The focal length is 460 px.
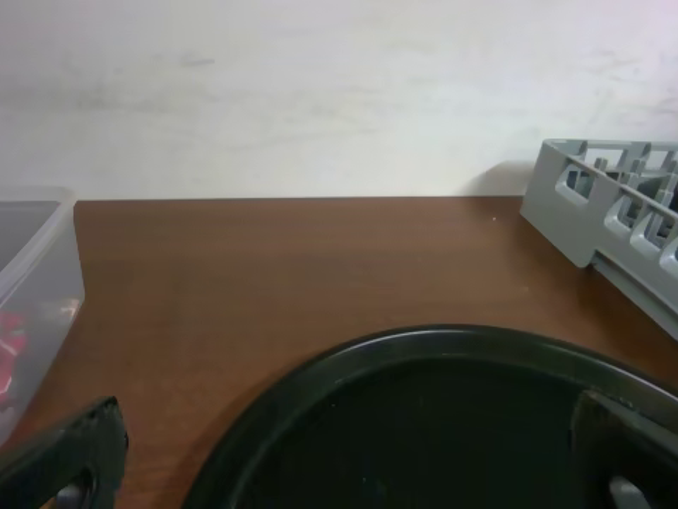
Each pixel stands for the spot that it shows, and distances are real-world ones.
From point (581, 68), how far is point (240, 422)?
0.615 meters

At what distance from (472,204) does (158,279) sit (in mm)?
424

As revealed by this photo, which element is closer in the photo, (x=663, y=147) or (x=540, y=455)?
(x=540, y=455)

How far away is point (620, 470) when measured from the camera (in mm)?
76

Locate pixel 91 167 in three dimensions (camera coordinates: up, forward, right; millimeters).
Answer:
(106, 567, -303)

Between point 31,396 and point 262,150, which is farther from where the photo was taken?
point 262,150

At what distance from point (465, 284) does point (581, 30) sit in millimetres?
389

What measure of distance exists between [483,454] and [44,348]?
0.299 m

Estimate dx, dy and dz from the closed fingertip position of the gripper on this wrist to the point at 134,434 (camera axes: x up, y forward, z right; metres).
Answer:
(-0.079, 0.193, -0.129)

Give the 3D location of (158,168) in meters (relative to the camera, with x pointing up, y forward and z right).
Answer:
(0.107, 0.582, -0.226)

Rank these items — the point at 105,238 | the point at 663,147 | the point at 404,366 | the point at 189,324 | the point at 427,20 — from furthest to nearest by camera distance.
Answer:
the point at 663,147
the point at 427,20
the point at 105,238
the point at 189,324
the point at 404,366

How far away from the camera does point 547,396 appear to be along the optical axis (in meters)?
0.331

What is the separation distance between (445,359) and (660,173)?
18.82 inches

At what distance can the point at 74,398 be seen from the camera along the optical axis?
0.312 m

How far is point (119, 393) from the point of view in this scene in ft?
1.040

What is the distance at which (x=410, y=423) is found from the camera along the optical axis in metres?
0.304

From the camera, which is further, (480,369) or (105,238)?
(105,238)

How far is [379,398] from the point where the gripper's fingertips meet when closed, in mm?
238

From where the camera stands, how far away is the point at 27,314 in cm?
28.5

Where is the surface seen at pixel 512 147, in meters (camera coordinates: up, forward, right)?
(0.152, 0.646, 0.247)

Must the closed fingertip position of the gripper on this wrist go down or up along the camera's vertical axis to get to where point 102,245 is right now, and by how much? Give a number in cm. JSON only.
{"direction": "up", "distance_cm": 4.4}

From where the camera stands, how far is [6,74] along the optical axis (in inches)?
19.85

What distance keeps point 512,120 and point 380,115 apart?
18.8cm

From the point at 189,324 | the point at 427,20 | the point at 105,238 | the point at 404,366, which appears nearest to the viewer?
the point at 404,366

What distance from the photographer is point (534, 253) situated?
0.527 meters

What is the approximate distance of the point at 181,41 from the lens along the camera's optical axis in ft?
1.693

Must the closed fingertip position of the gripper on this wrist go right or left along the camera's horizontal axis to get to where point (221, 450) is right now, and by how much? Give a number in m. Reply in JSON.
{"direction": "left", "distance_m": 0.069}
